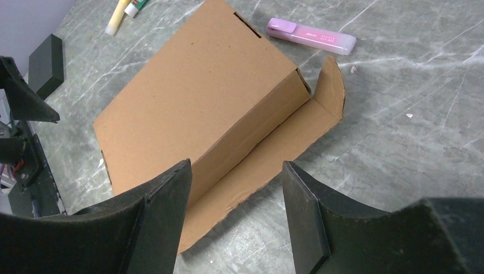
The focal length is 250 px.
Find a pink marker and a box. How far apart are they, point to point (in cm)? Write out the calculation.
Pink marker: pixel (335, 42), depth ≈ 28.0 cm
Box: pixel (214, 107), depth ≈ 27.1 cm
Gap in the image plane ≈ 15.5 cm
Depth gap = 28.0 - 27.1 = 0.9 cm
Straight-line distance = sqrt(gap in the image plane^2 + depth gap^2) = sqrt(15.5^2 + 0.9^2) = 15.5 cm
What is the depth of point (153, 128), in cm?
30.5
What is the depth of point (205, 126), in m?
0.27
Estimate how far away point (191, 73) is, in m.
0.30
